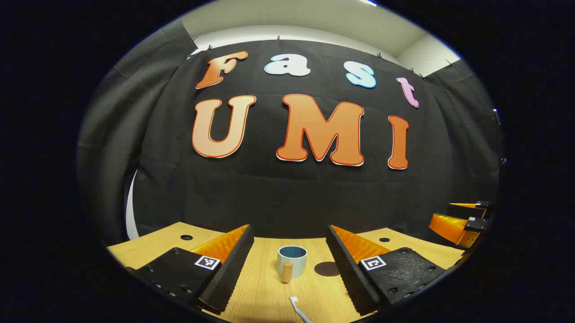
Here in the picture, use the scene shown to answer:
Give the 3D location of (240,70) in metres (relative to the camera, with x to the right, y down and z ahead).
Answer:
(-0.240, -0.550, 0.561)

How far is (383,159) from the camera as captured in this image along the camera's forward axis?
1.715 ft

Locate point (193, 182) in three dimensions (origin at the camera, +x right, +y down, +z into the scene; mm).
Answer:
(-415, 92, 534)

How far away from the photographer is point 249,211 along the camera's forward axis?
0.528m

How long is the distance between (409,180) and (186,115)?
3.864ft

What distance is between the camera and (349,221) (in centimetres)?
53.2

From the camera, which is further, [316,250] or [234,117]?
[234,117]

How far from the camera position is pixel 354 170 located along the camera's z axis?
53.8cm

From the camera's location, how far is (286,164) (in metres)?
0.534

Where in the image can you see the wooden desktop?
(270, 287)

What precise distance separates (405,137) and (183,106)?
1.140 m

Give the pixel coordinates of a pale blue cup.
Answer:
(292,260)

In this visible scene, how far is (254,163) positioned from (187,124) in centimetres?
40.9

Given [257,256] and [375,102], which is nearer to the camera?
[257,256]

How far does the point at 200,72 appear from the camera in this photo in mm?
560

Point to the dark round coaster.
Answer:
(326, 268)

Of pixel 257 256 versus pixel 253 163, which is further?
pixel 253 163

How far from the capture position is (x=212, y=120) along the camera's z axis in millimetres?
541

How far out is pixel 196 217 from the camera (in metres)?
0.532

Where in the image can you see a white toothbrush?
(298, 308)

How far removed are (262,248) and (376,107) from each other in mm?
846
